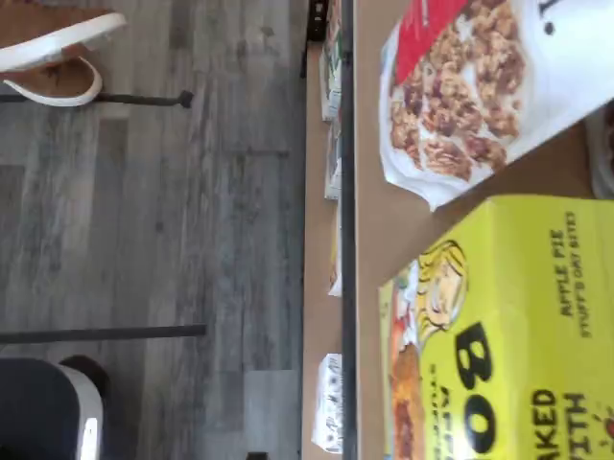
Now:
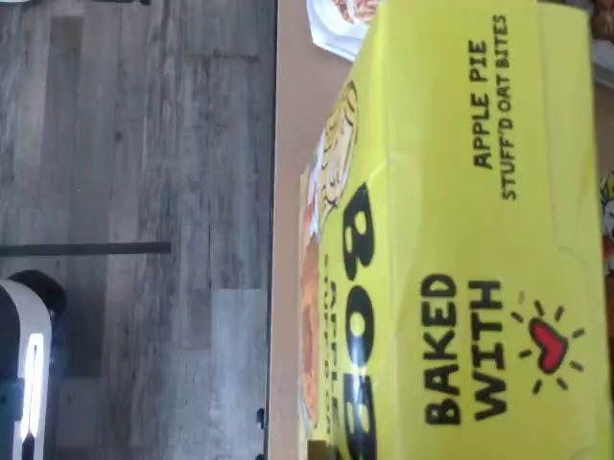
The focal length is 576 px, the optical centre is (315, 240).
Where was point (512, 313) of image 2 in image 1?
[593, 415]
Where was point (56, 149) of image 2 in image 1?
[101, 239]
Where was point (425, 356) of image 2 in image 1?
[537, 446]
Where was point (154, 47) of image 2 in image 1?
[194, 145]
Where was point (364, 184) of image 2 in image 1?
[479, 322]
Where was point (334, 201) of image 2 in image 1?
[441, 325]
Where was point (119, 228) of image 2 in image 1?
[158, 312]
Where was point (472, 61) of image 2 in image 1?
[553, 244]
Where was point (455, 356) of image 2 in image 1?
[557, 446]
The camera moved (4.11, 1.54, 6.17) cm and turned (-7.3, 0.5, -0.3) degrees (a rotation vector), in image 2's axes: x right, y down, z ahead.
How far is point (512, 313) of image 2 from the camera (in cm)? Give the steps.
In image 1: (593, 415)
Lens distortion: small
Corrected for the turn = (593, 415) rotated by (7.3, -0.5, 0.3) degrees = (578, 338)
Shift in x = 578 - 512 = 66 px
Pixels from centre = 578 - 315 = 263 px
Depth = (focal length × move right - pixels from centre × move ahead) / shift = (576 × 4.11 - 263 × 6.17) / 66 = (2367.36 - 1622.71) / 66 = 744.65 / 66 = 11.3 cm
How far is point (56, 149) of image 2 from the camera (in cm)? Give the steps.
In image 1: (101, 239)
Lens distortion: small
Corrected for the turn = (101, 239) rotated by (7.3, -0.5, 0.3) degrees = (94, 164)
Shift in x = 94 - 56 = 38 px
Pixels from centre = 94 - 315 = -221 px
Depth = (focal length × move right - pixels from centre × move ahead) / shift = (576 × 4.11 - (-221) × 6.17) / 38 = (2367.36 - (-1363.57)) / 38 = 3730.93 / 38 = 98.2 cm
